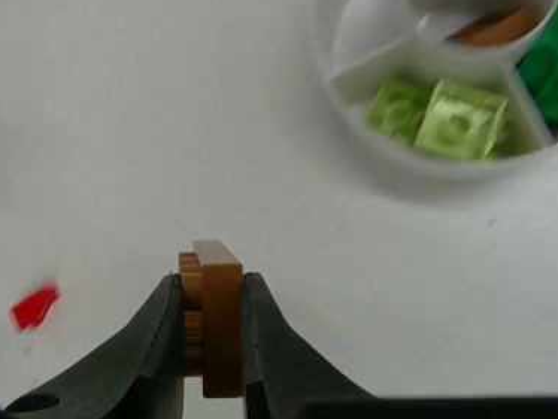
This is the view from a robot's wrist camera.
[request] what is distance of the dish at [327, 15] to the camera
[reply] It's about 0.317 meters away.
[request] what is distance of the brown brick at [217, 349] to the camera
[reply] It's about 0.133 meters away.
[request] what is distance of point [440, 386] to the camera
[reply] It's about 0.355 meters away.
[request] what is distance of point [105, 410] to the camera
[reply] It's about 0.066 meters away.
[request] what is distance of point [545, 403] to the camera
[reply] It's about 0.035 meters away.
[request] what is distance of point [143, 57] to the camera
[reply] It's about 0.408 meters away.
